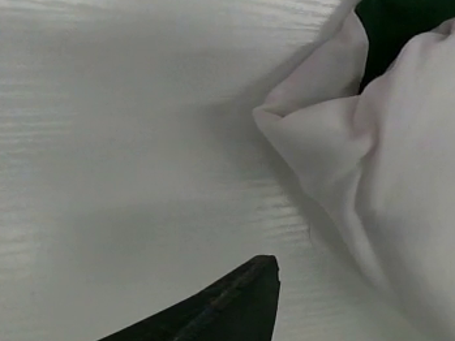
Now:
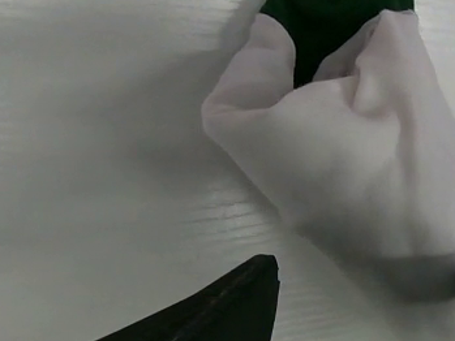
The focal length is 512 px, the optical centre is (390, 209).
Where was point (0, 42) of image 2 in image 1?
[55, 84]
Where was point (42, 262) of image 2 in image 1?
[90, 261]
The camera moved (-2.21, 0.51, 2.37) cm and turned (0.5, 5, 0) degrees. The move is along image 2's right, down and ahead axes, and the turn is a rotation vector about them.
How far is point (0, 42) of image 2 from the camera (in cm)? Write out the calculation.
In image 1: (55, 84)
Lens distortion: too large to triangulate
Depth by eye ≈ 14.5 cm
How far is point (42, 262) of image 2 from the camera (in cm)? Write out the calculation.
In image 1: (90, 261)
Lens distortion: too large to triangulate
Depth by eye ≈ 16.7 cm
